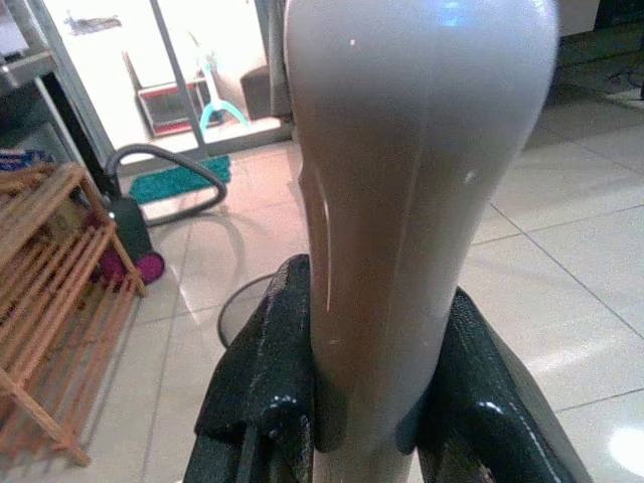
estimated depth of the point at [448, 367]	6.4 cm
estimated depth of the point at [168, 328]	111.5 cm
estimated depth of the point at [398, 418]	6.3 cm
